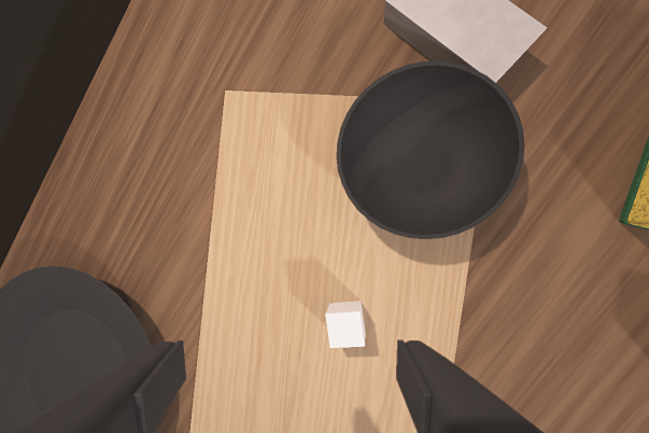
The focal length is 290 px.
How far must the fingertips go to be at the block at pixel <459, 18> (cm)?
23.7 cm away.
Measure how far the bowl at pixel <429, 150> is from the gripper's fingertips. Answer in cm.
Estimated at 18.7 cm.
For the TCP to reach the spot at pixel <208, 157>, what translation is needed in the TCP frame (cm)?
I'd say 9.0 cm left, 8.2 cm up and 17.4 cm forward.
